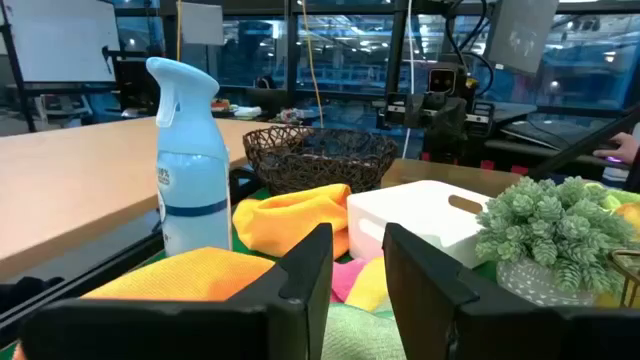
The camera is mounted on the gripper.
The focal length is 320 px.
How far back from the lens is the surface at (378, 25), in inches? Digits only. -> 130.7
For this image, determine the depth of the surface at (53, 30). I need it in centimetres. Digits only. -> 311.9
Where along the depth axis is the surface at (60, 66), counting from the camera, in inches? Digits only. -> 126.7
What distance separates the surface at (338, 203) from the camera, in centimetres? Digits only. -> 47.3
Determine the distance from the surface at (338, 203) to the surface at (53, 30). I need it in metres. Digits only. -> 4.037
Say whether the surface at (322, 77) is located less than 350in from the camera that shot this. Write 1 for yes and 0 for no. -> 1
